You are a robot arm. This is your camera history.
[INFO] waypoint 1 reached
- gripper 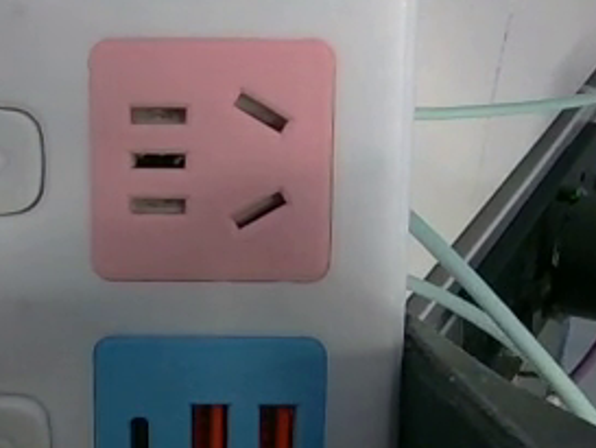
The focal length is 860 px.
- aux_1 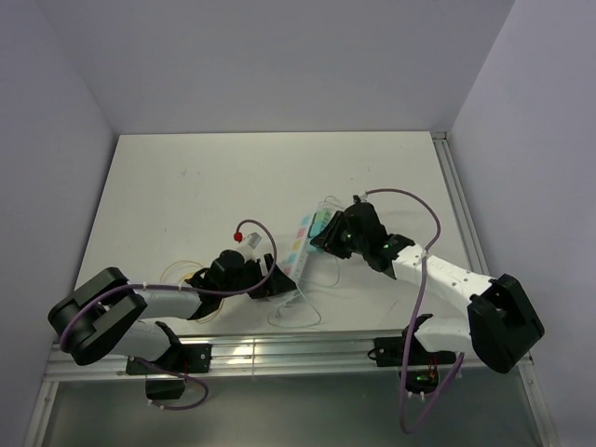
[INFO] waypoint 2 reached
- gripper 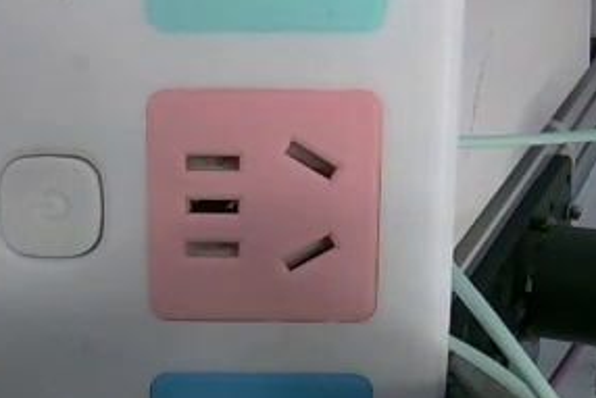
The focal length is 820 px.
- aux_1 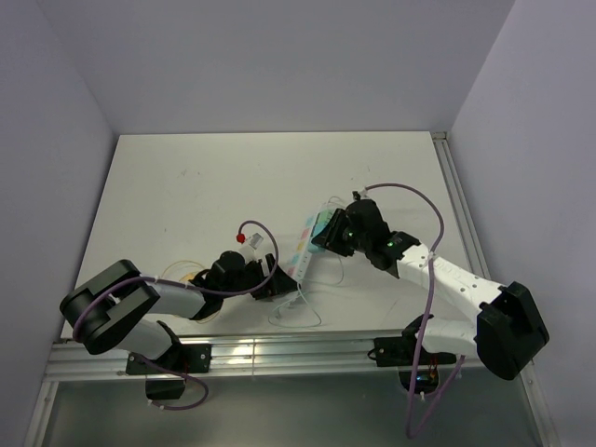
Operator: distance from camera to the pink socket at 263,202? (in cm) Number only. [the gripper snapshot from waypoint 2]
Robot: 11.4
